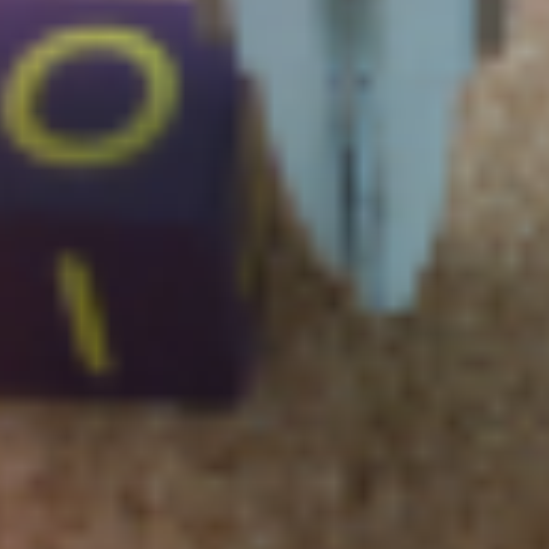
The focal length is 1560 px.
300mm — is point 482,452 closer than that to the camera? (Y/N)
Y.
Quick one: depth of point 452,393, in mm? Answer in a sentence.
Seen from the camera, point 452,393 lies at a depth of 190mm.
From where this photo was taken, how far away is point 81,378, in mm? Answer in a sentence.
Looking through the camera, point 81,378 is about 189mm away.
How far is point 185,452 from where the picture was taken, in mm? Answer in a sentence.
Point 185,452 has a depth from the camera of 188mm.
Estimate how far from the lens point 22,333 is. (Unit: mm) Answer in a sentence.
The distance from the camera to point 22,333 is 183mm.
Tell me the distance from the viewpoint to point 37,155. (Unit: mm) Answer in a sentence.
Point 37,155 lies at roughly 171mm from the camera.
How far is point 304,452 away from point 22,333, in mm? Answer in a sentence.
Taking depth into account, point 304,452 and point 22,333 are 36mm apart.
